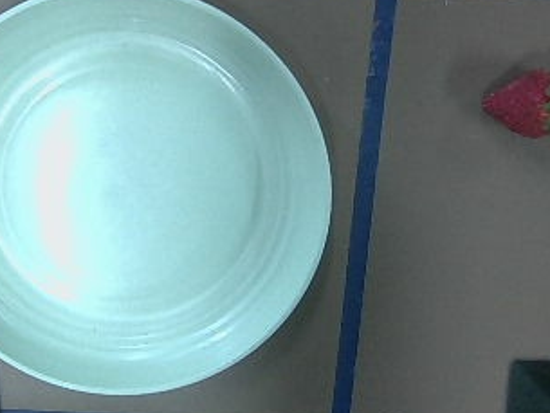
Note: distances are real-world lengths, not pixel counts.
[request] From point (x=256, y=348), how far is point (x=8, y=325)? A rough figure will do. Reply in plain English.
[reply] I get 13 cm.
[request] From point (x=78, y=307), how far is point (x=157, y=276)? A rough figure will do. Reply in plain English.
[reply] I get 4 cm.
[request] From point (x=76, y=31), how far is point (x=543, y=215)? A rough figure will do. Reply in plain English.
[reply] I get 25 cm.
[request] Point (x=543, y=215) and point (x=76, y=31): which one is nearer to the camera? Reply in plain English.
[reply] Should be point (x=76, y=31).
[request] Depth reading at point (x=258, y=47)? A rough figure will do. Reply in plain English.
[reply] 38 cm, roughly.
